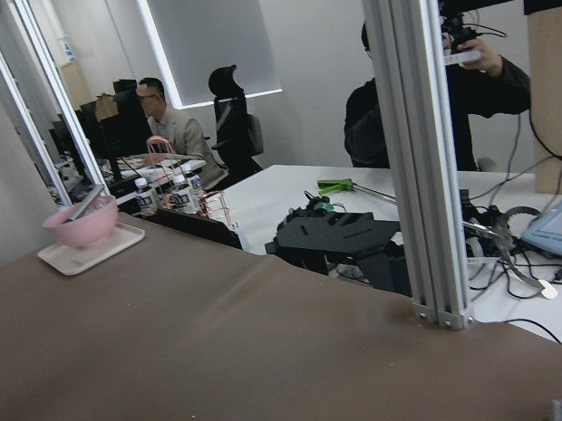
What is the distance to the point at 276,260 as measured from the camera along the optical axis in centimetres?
77.7

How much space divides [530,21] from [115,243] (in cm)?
109.4

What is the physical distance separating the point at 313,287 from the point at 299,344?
13.2 centimetres

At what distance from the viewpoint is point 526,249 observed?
2.546 feet

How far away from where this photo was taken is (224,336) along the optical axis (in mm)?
628

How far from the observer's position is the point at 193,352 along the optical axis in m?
0.612

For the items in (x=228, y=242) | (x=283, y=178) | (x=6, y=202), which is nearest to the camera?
(x=228, y=242)

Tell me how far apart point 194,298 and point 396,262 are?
1.181 feet

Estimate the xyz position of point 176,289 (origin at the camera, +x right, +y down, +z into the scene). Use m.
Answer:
(-0.201, 0.151, 0.807)

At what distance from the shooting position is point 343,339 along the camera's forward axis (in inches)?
21.48

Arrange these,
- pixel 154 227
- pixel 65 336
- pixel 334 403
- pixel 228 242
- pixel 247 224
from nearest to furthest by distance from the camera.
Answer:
1. pixel 334 403
2. pixel 65 336
3. pixel 228 242
4. pixel 154 227
5. pixel 247 224

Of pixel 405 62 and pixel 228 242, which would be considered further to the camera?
pixel 228 242

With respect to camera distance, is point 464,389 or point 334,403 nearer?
point 464,389

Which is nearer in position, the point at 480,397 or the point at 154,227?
the point at 480,397

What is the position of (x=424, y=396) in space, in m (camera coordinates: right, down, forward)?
(0.149, 0.192, 0.432)

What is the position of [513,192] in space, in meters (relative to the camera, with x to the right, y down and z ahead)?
(0.567, -0.044, 1.016)

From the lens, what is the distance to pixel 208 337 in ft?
2.086

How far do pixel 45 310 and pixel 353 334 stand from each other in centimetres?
67.7

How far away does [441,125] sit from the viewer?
414 mm

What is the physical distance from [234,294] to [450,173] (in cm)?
43.1

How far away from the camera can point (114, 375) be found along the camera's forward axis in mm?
615

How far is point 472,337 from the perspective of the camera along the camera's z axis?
48.4cm

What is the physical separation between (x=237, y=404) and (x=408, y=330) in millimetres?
226
